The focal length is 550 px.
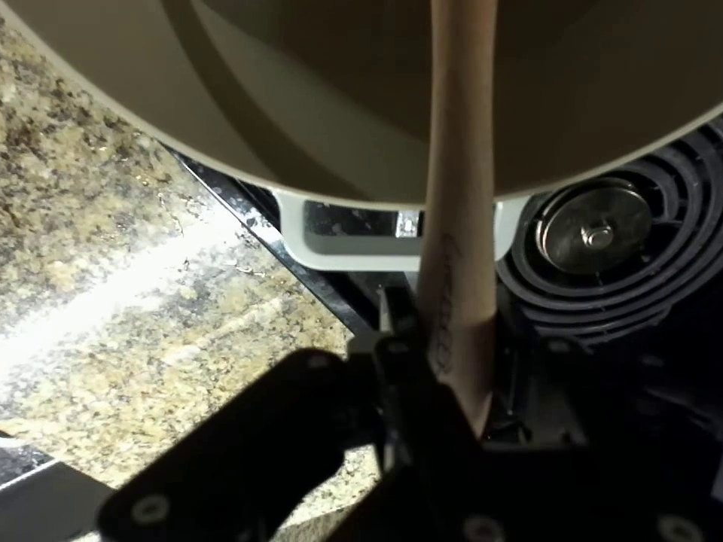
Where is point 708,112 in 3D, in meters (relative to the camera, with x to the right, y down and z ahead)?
(0.101, -0.046, 0.163)

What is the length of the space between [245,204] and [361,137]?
0.12m

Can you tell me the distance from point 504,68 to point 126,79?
0.14m

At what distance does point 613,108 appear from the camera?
0.19 metres

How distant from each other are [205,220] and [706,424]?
1.203 ft

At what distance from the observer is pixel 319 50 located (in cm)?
22.2

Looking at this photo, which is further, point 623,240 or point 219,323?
point 219,323

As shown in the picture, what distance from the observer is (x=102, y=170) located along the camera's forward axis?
354 millimetres

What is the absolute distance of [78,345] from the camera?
0.46m

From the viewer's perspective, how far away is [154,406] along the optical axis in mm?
518

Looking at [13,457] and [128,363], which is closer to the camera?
[128,363]

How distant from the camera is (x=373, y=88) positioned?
0.22 m

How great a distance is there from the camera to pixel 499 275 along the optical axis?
33.6 centimetres

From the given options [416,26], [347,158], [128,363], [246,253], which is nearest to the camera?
[347,158]

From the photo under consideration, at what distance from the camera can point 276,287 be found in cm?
42.4

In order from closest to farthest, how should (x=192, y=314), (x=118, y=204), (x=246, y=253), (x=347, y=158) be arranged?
(x=347, y=158), (x=118, y=204), (x=246, y=253), (x=192, y=314)

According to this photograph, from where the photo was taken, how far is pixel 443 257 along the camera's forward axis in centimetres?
14.7

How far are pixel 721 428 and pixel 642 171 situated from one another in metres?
0.19

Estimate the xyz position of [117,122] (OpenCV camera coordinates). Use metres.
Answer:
(-0.148, -0.091, 0.334)

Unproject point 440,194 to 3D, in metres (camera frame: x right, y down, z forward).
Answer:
(0.021, -0.020, 0.148)

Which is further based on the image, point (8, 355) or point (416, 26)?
point (8, 355)

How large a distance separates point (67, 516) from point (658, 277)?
0.79 m

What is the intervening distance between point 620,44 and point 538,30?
3.1 centimetres
